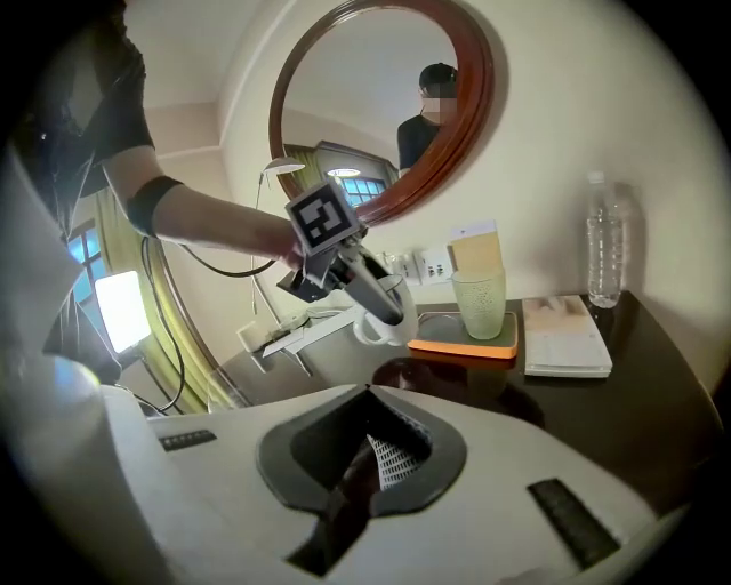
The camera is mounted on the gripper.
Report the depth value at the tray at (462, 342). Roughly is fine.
24 centimetres

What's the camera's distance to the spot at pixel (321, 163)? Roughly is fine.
49 centimetres

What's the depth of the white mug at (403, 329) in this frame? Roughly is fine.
23 centimetres

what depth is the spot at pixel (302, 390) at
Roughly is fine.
29 centimetres

